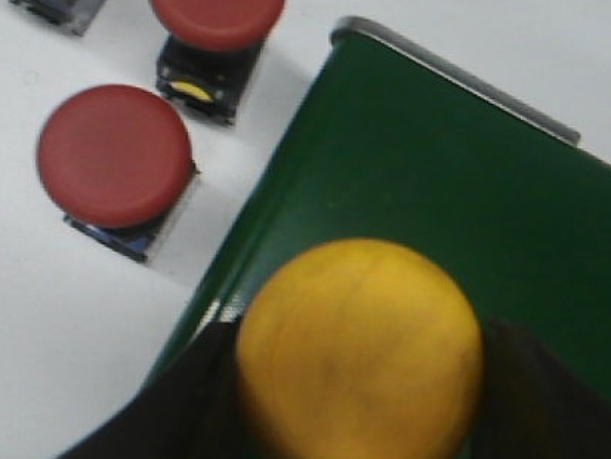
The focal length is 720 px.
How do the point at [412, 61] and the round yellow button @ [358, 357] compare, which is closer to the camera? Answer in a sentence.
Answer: The point at [412, 61] and the round yellow button @ [358, 357] differ in depth, and the closer of them is the round yellow button @ [358, 357].
